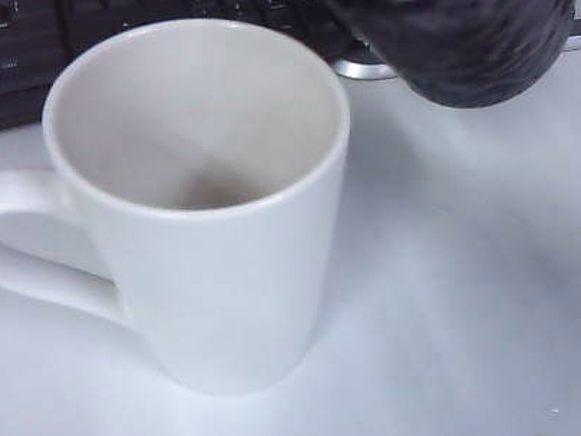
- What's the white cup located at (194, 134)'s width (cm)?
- 9.3 centimetres
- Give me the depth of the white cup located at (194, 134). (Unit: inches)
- 9.3 inches
